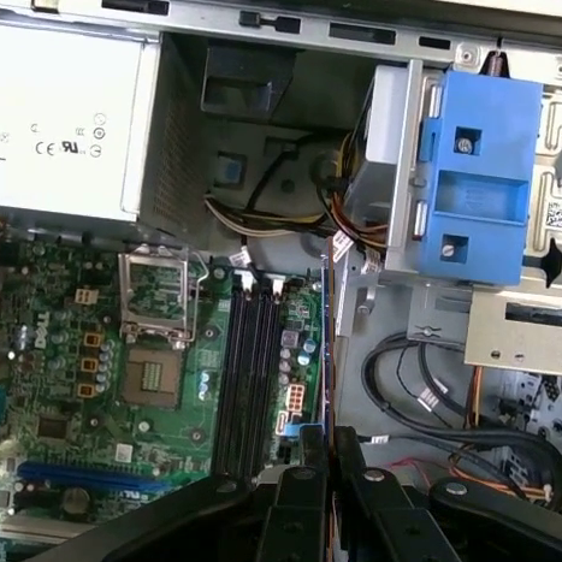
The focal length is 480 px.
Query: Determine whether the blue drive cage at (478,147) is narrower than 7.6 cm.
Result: yes
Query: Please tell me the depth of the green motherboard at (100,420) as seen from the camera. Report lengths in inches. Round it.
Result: 13 in
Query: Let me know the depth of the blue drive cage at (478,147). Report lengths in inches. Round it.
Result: 7 in
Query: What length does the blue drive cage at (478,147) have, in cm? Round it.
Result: 8 cm
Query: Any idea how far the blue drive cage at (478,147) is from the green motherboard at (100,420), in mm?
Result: 303 mm
